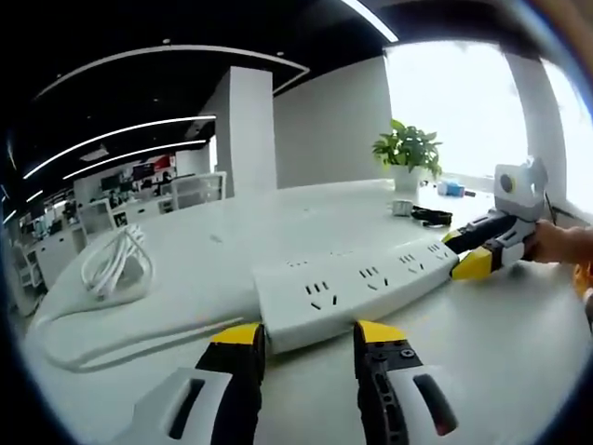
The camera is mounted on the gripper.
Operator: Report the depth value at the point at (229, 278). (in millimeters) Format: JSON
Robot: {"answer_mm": 206}
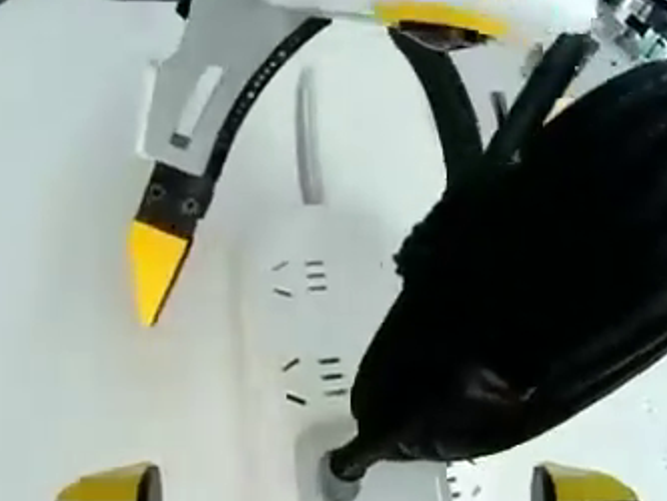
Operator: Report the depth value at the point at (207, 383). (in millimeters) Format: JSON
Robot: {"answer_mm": 164}
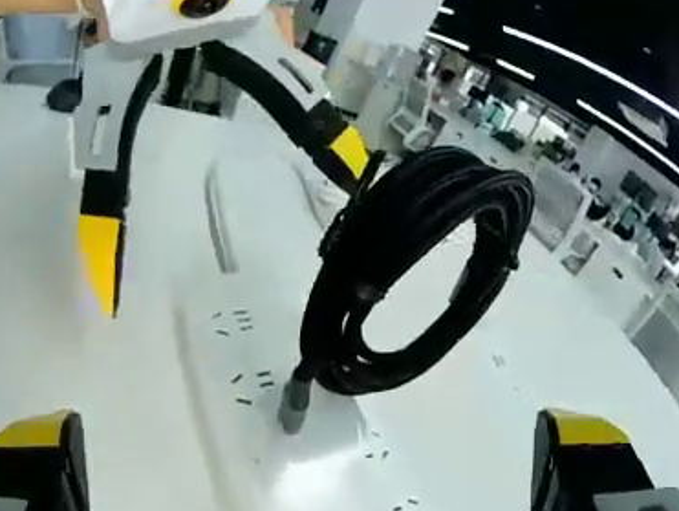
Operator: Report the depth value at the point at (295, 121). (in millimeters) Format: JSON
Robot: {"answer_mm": 204}
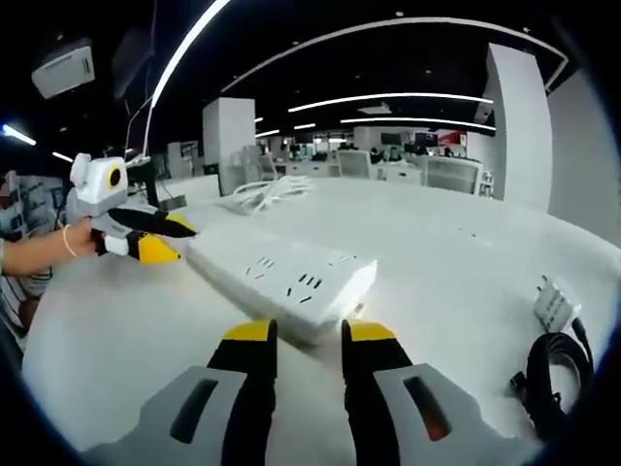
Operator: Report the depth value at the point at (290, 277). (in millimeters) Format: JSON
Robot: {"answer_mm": 140}
